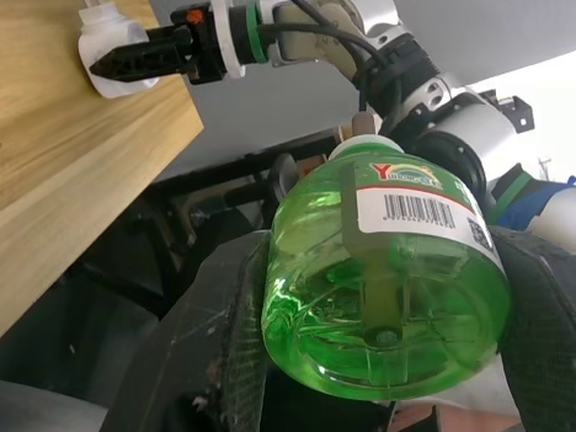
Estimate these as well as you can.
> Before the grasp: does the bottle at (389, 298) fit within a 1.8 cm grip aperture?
no
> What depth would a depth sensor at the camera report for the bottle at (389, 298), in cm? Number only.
7.6
